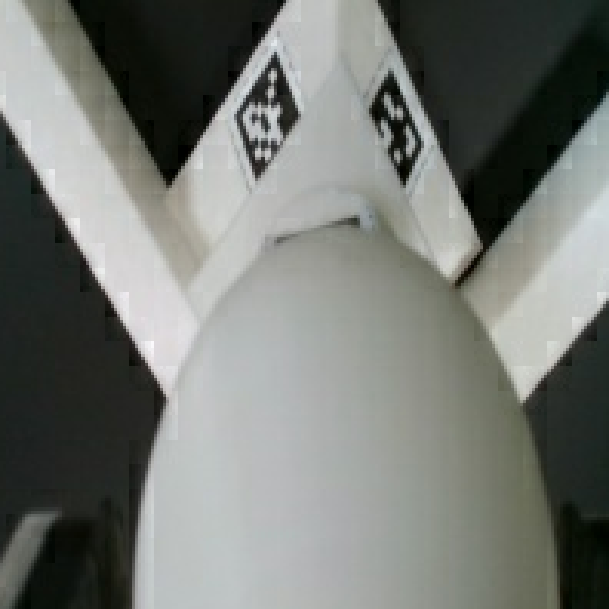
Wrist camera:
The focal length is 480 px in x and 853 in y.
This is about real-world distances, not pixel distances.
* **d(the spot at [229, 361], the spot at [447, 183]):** 0.13 metres.
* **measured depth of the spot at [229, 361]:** 0.07 metres.
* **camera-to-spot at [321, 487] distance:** 0.06 metres.
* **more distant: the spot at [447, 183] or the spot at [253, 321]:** The spot at [447, 183].
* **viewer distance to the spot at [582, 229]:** 0.16 metres.
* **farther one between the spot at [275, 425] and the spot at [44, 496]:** The spot at [44, 496].
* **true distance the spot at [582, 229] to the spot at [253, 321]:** 0.14 metres.
